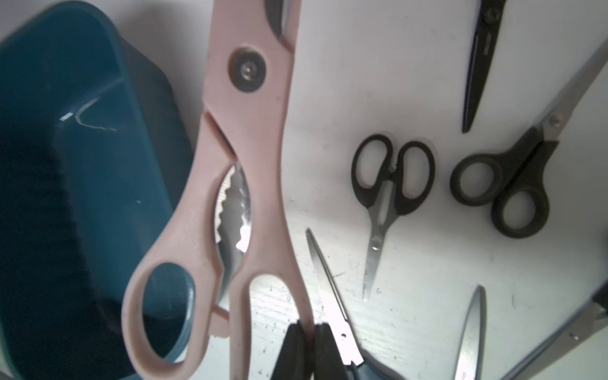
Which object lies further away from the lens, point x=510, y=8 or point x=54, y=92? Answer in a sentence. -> Of point x=510, y=8 and point x=54, y=92, the one sitting further away is point x=54, y=92.
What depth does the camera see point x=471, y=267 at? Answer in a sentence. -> The image puts point x=471, y=267 at a depth of 174 millimetres.
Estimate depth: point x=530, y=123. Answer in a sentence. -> Point x=530, y=123 has a depth from the camera of 171 millimetres.
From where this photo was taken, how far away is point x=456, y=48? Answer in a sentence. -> Measured from the camera, point x=456, y=48 is 182 millimetres away.
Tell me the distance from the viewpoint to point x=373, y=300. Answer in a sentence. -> Seen from the camera, point x=373, y=300 lies at a depth of 185 millimetres.
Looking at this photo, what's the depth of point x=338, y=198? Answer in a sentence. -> The distance between the lens and point x=338, y=198 is 194 millimetres.
